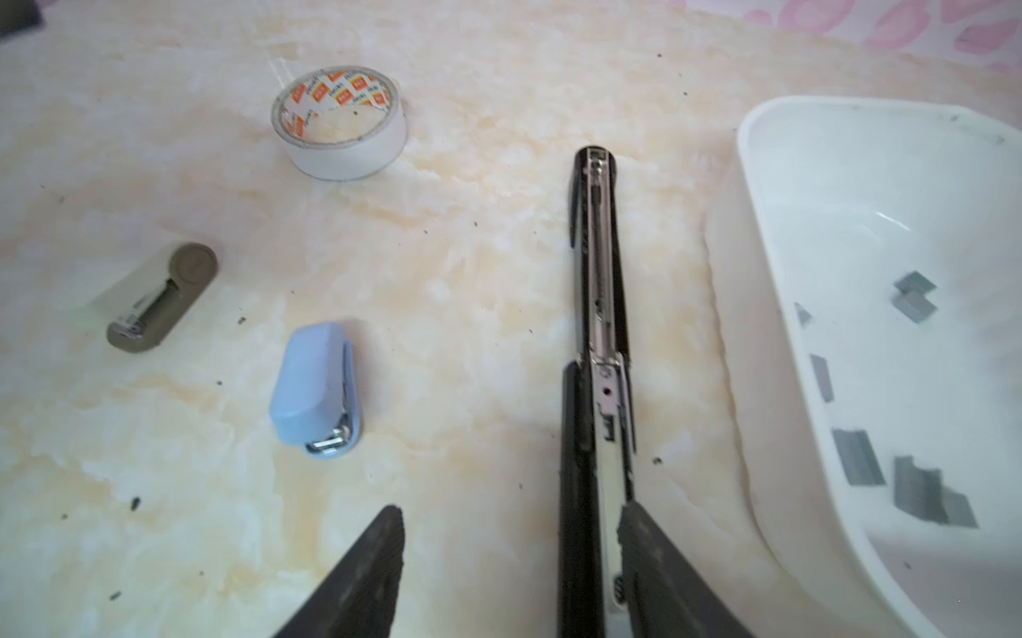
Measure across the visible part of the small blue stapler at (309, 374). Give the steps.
Actual size ≈ 6.0 cm
Endpoints: (304, 327), (320, 457)
Size in pixels = √((320 − 304)² + (457 − 327)²) = 131 px
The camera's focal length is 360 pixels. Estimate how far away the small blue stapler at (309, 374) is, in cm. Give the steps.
Distance from the camera = focal length × actual size / size in pixels = 360 × 6.0 / 131 = 16.5 cm
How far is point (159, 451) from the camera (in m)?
0.178
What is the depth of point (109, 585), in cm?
15.4
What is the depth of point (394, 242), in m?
0.236
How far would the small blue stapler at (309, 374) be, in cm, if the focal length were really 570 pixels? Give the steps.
Distance from the camera = focal length × actual size / size in pixels = 570 × 6.0 / 131 = 26.1 cm
